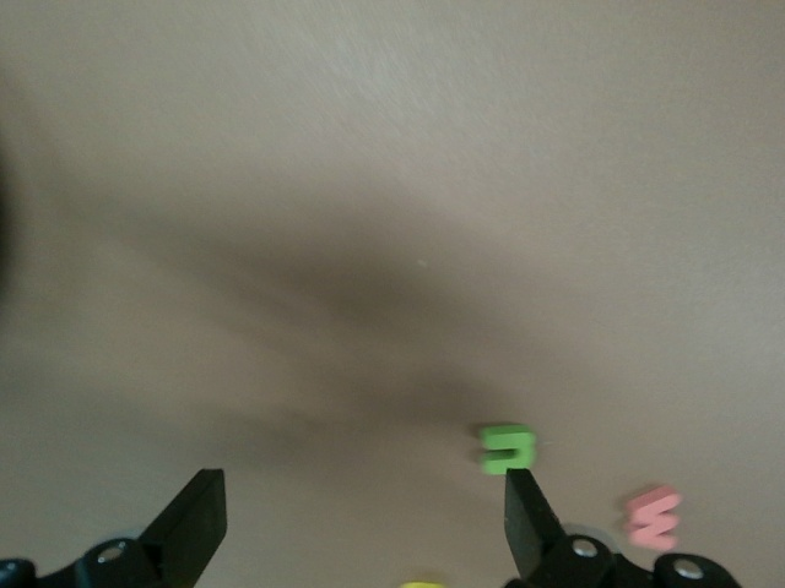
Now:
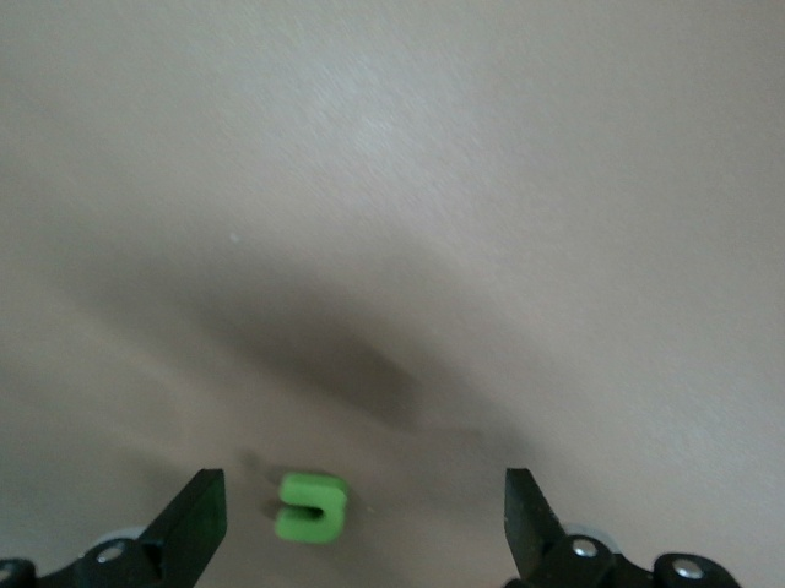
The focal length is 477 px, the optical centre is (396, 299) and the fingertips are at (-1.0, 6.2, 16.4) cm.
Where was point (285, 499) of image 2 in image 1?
[488, 446]
